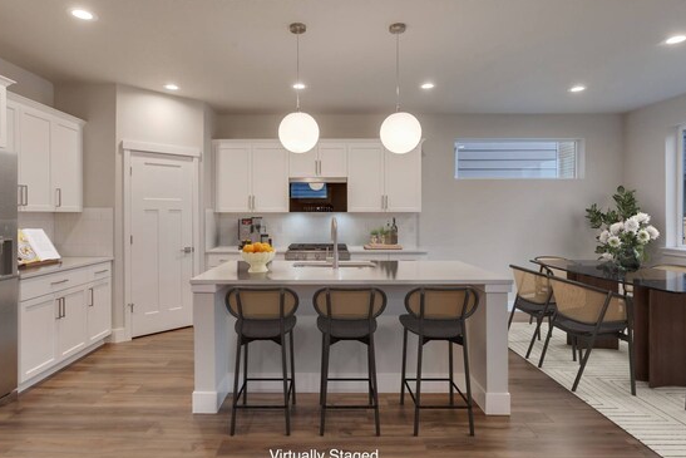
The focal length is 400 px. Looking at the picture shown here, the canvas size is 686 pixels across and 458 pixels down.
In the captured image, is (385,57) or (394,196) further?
(394,196)

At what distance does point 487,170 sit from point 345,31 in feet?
11.9

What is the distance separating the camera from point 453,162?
5.92m

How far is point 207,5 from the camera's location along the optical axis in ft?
8.91

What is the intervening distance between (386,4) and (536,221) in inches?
171

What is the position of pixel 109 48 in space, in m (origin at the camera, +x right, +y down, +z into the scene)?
(-2.06, -1.59, 3.38)

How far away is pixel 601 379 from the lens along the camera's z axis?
3.50m

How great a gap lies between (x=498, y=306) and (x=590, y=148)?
14.4 feet

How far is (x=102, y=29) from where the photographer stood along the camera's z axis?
3.04 meters

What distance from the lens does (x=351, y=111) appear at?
5.60m

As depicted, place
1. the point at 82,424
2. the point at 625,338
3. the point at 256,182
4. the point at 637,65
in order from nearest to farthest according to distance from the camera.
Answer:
1. the point at 82,424
2. the point at 625,338
3. the point at 637,65
4. the point at 256,182

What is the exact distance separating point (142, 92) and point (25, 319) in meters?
2.73

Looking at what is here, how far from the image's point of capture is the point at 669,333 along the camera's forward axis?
3.34 metres

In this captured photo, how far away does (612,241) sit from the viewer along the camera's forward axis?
13.4ft

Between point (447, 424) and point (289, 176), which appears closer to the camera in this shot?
point (447, 424)

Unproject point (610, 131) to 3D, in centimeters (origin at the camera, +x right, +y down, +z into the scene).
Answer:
(389, -144, 600)

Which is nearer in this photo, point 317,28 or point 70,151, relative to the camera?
point 317,28

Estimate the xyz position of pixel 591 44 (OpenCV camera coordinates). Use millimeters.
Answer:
(2133, -1593, 3515)

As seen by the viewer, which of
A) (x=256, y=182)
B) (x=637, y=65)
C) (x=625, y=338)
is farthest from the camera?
(x=256, y=182)

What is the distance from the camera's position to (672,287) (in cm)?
310

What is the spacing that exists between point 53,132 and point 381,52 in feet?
10.7

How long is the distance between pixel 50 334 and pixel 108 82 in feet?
8.85

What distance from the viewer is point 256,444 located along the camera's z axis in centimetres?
244
